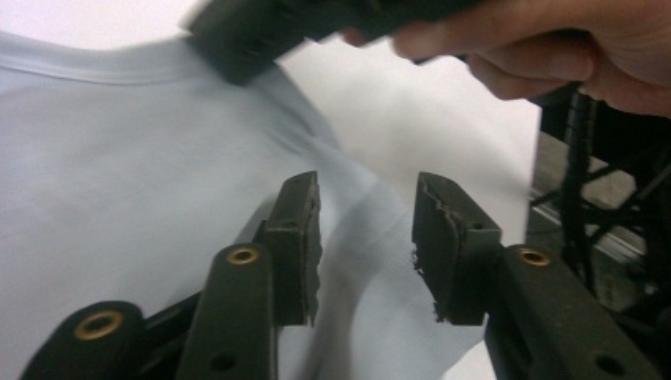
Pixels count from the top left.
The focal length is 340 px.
Does the camera see the surface at (339, 135) from a shorter distance than the surface at (162, 200)? (Y/N)
N
Checking: how far is the surface at (515, 110) from my camera right now? (Unit: millimetres) Reply in plain English.
It's about 291 mm away.
How far is the surface at (140, 86) from the surface at (263, 186)? (Unit: millimetres) Reply in plain English.
Roughly 95 mm in a straight line.
Could you estimate how far the surface at (263, 186) is from the camera? (Unit: millimetres) Reply in plain English.
Roughly 186 mm.
How far off is the surface at (65, 265) from whoever took this picture? (Unit: millimetres) Reply in plain English.
Close to 141 mm.
What distance is there between the surface at (480, 34) and the surface at (162, 200)? (Unit: millimetres) Reply in plain English.
The distance is about 152 mm.
What's the distance to the surface at (480, 34) from the camera position? (Unit: millimetres) Reply in plain English.
Maybe 101 mm.
